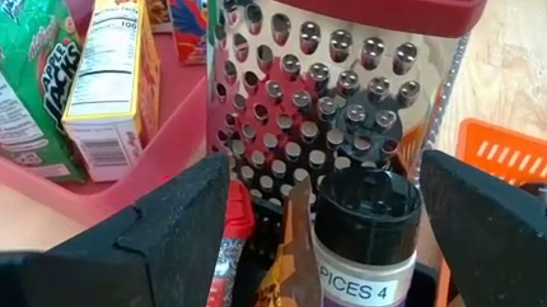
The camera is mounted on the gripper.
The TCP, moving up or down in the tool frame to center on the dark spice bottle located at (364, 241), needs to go 0.054 meters down.
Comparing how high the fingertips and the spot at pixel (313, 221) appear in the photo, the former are higher.
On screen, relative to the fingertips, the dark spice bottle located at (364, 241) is lower.
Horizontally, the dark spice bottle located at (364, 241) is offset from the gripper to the right.
